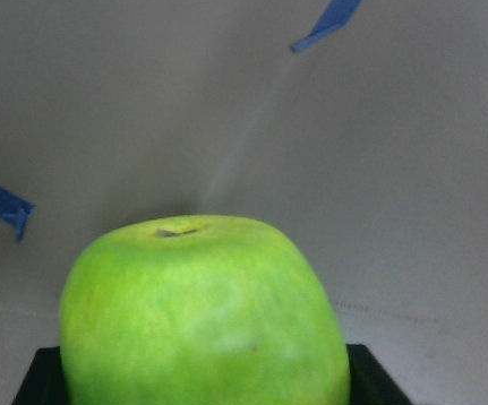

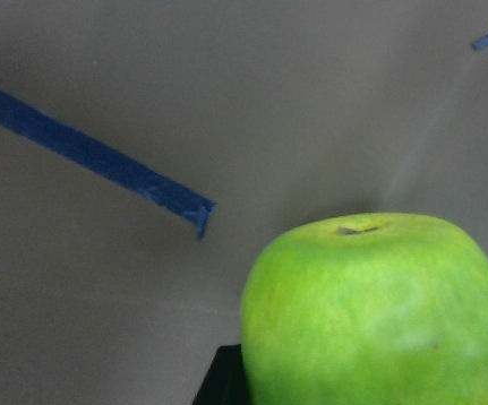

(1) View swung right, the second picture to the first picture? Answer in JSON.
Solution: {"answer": "yes"}
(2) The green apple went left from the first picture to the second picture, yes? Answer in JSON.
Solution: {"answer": "no"}
